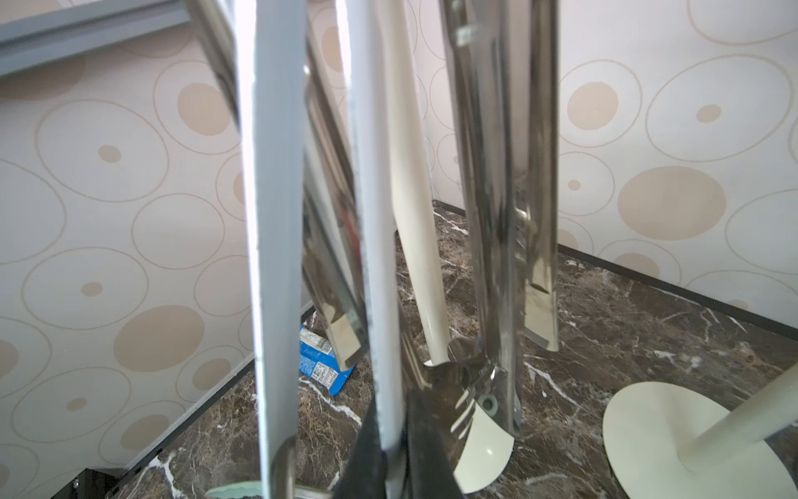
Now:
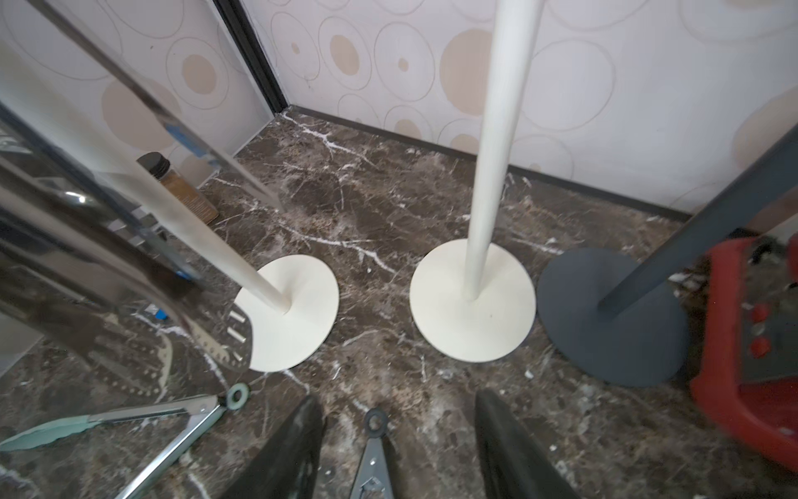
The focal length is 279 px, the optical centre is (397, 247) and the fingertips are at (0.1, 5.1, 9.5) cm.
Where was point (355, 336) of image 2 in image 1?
[539, 476]
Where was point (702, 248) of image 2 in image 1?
out of view
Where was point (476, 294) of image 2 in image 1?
[704, 469]
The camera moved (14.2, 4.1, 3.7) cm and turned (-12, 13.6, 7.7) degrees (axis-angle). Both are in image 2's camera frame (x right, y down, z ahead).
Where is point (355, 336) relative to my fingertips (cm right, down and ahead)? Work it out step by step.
In image 1: (539, 476)
Lens distortion: small
Without the rotation = (539, 476) rotated by (12, -13.6, -7.7) degrees = (471, 365)
Disparity in x = 471 - 355 = 116 px
Pixels from centre = 471 - 397 = 74 px
Depth = (focal length * move right - pixels from centre * move ahead) / disparity = (279 * 14.2 - 74 * 3.7) / 116 = (3961.8 - 273.8) / 116 = 3688 / 116 = 31.8 cm
Right of the camera: about -4.7 cm
Down from the camera: about 9.5 cm
From the fingertips = (right, down, depth) - fingertips = (-4.7, 9.5, 31.8) - (0.1, 5.1, 9.5) = (-4.8, 4.4, 22.3) cm
Between the fingers? no
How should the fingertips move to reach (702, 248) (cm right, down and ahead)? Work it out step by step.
In image 1: out of view, so can't triangulate
Estimated depth: about 18.4 cm
Right of the camera = (x - centre x) * depth / focal length = (702 - 397) * 18.4 / 279 = 20.1 cm
Down from the camera = (y - centre y) * depth / focal length = (248 - 247) * 18.4 / 279 = 0.1 cm
From the fingertips = (right, down, depth) - fingertips = (20.1, 0.1, 18.4) - (0.1, 5.1, 9.5) = (20.0, -5.0, 8.9) cm
Between the fingers? no
